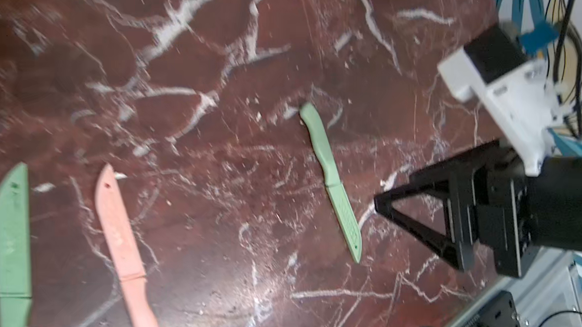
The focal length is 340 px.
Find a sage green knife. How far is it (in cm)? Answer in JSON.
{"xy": [309, 113], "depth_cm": 35.2}
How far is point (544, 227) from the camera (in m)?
0.214
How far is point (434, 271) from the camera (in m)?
0.436
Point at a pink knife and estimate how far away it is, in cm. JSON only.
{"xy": [115, 222], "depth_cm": 26.2}
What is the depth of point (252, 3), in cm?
34.3
